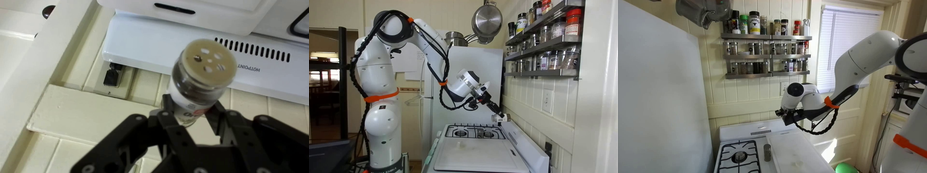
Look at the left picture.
I want to know how far the point at (102, 22) is from the camera. Reply in plain English.
=> From the lens, the point at (102, 22) is about 47.6 centimeters away.
How much distance lies between the point at (69, 56) and the partly covered white label at pixel (186, 105), point to point? Reply in plain English.
=> The distance separating the point at (69, 56) and the partly covered white label at pixel (186, 105) is roughly 36.1 centimeters.
What is the Euclidean distance between the point at (61, 115) and the point at (35, 98)? Reply in plain English.
=> The 3D distance between the point at (61, 115) and the point at (35, 98) comes to 6.8 centimeters.
Check the photo: how much farther is the point at (63, 130) than the partly covered white label at pixel (186, 105)? Reply in plain English.
=> Relative to the partly covered white label at pixel (186, 105), the point at (63, 130) is further back by 17.9 centimeters.
